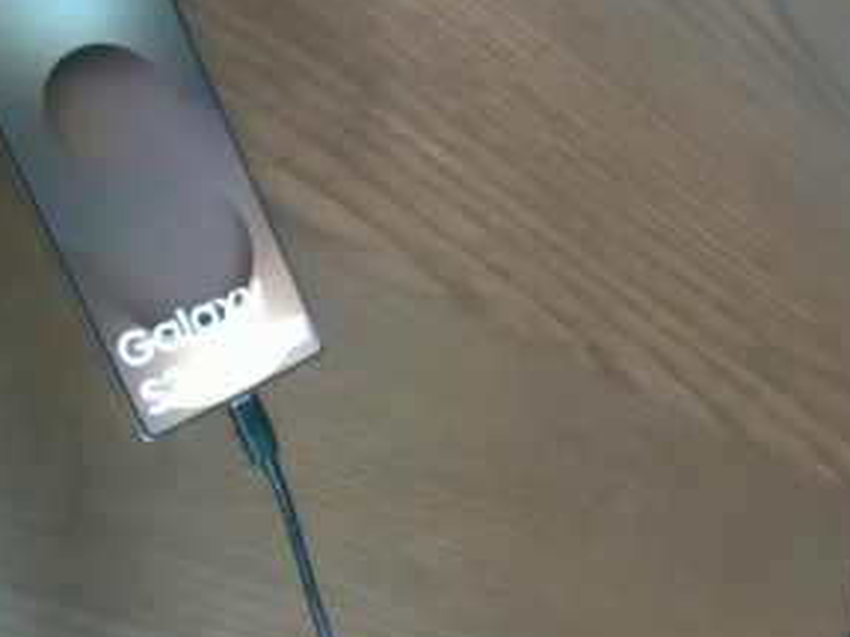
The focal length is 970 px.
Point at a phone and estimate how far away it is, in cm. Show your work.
Location: (75, 45)
Edge pixels: (41, 222), (233, 137)
Apparent size = √((233 − 41)² + (222 − 137)²) = 210 px
True size ≈ 7.5 cm
Depth = focal length × true size ÷ apparent size = 970 × 7.5 ÷ 210 = 34.6 cm
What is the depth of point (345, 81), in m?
0.391
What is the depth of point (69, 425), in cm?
33.5
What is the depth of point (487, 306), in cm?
42.7
